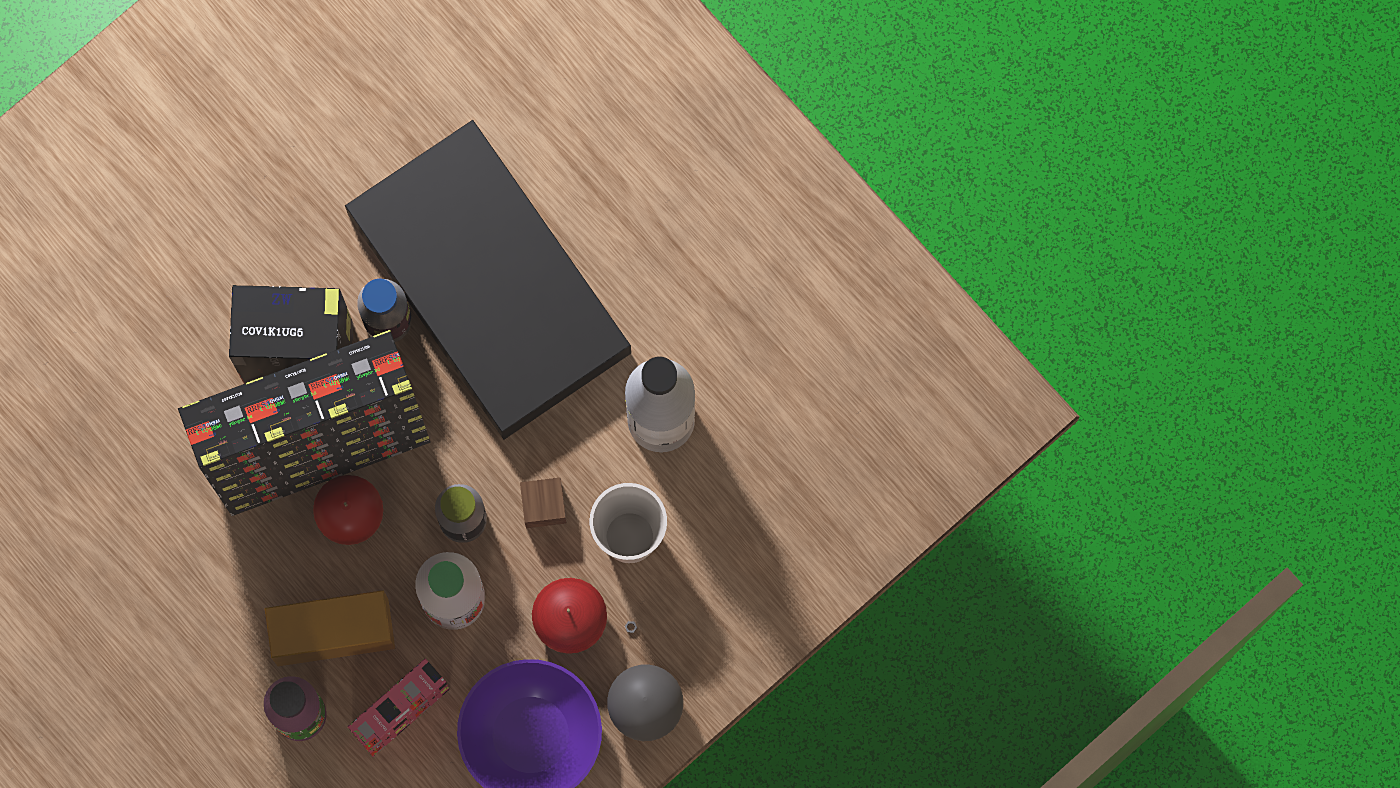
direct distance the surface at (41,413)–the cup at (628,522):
0.5 metres.
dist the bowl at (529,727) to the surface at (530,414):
0.3 metres.
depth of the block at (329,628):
4.1 metres.
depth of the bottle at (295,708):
4.0 metres.
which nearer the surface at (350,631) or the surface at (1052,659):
The surface at (350,631).
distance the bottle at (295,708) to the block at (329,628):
0.1 metres.
